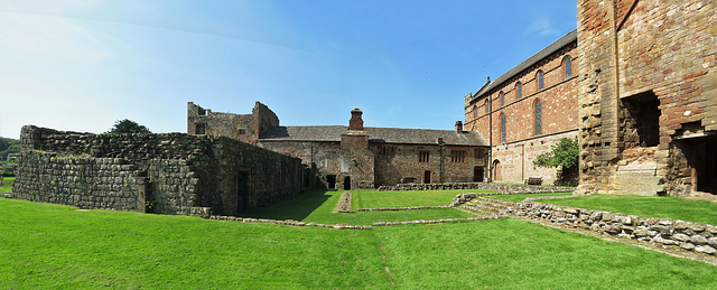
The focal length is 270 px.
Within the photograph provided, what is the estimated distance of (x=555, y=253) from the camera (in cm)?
592

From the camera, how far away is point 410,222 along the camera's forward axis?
9.32m

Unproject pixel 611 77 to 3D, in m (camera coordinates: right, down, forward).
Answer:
(10.58, -2.81, 11.29)

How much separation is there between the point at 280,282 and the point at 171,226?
418 cm

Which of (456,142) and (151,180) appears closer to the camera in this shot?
(151,180)

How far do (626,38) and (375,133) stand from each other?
83.0ft

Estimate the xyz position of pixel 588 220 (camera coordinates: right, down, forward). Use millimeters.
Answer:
(6661, 2172, 7801)

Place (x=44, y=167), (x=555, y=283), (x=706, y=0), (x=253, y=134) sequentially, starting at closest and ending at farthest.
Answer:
(x=555, y=283) < (x=706, y=0) < (x=44, y=167) < (x=253, y=134)

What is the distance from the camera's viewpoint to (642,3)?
409 inches

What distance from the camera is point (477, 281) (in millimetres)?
4836

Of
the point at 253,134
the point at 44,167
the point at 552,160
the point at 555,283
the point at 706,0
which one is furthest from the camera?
the point at 253,134

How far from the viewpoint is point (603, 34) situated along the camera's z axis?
11750 mm

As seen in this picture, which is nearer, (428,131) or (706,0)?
(706,0)

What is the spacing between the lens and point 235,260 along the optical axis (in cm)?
529

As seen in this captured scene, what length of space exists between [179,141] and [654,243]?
14261mm

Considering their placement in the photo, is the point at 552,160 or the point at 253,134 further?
the point at 253,134

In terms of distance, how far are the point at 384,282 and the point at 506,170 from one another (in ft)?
105

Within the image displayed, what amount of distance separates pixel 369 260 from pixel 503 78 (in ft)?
128

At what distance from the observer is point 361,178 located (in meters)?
30.3

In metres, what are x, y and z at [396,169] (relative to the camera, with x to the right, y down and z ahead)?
(4.54, 2.98, 32.59)

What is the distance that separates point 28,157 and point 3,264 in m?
10.1

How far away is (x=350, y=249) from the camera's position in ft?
21.7

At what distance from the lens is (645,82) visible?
10.2 m
